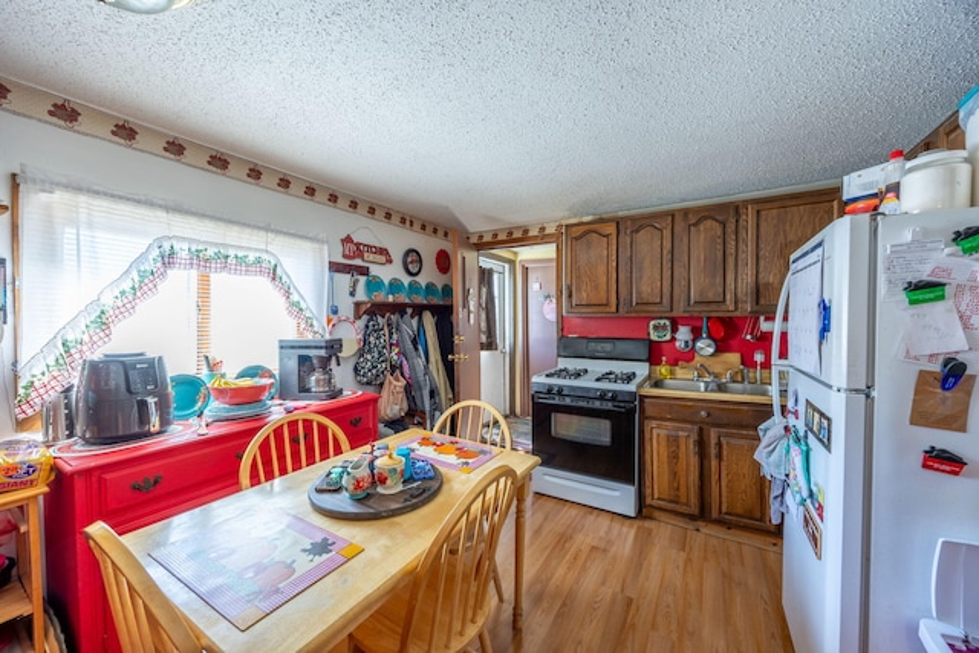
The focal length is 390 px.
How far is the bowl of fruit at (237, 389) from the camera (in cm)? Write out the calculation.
Opposite edges: (208, 388), (272, 389)
Physical span ≈ 30.5 cm
Span in pixels = sqrt((272 - 208)^2 + (389 - 388)^2) = 64 px
Depth = focal length * physical span / span in pixels = 390 * 30.5 / 64 = 185.9 cm
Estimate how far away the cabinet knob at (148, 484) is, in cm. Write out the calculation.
Opposite edges: (130, 489), (163, 476)
Physical span ≈ 12.8 cm
Span in pixels = sqrt((163 - 130)^2 + (489 - 476)^2) = 35 px
Depth = focal length * physical span / span in pixels = 390 * 12.8 / 35 = 142.6 cm
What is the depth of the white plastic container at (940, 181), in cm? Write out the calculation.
Opposite edges: (900, 181), (971, 181)
Physical span ≈ 17.6 cm
Span in pixels = 971 - 900 = 71 px
Depth = focal length * physical span / span in pixels = 390 * 17.6 / 71 = 96.7 cm
